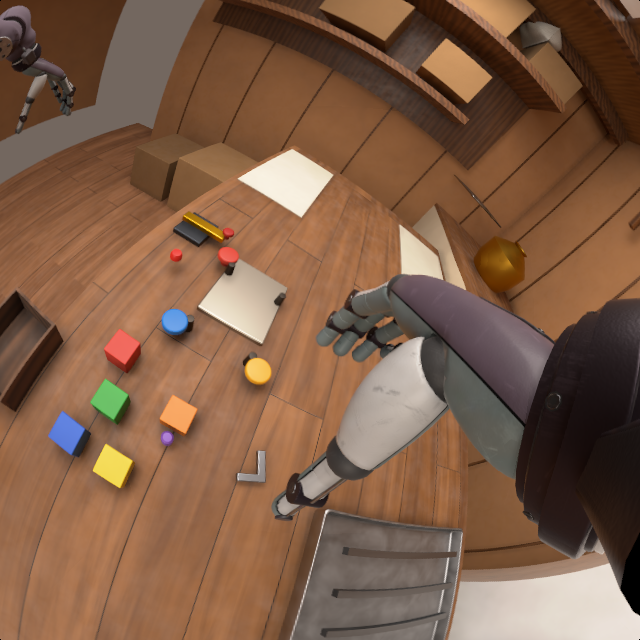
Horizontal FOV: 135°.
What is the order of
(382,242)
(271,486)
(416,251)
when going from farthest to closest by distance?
(416,251)
(382,242)
(271,486)

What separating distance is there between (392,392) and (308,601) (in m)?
0.486

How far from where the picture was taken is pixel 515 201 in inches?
67.24

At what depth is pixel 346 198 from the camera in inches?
46.54

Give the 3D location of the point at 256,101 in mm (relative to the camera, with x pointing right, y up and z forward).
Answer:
(-506, 1741, 1640)

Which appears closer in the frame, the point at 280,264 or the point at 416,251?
the point at 280,264

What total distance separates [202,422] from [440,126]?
218.2 centimetres

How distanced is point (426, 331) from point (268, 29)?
2.426 metres

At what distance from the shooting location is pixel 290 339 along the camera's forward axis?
57.5cm

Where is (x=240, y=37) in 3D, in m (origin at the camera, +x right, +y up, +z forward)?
(-0.618, 2.196, 1.226)

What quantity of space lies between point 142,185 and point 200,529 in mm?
2194

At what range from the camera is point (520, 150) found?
55.52 inches

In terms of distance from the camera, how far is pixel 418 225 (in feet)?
6.597

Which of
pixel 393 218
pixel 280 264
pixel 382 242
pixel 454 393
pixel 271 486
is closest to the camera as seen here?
pixel 454 393

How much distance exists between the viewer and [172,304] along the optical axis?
0.464 meters

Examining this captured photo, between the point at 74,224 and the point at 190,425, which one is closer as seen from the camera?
the point at 190,425

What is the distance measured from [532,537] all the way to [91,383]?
157.2 cm

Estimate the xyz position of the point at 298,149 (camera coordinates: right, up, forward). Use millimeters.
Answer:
(-116, 921, 1271)

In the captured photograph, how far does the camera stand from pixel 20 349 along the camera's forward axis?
245 millimetres

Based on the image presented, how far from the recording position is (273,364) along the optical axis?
520mm

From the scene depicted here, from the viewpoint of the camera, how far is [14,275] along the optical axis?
80.3 centimetres

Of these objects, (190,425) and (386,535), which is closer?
(190,425)

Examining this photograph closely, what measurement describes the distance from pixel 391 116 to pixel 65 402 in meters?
2.258
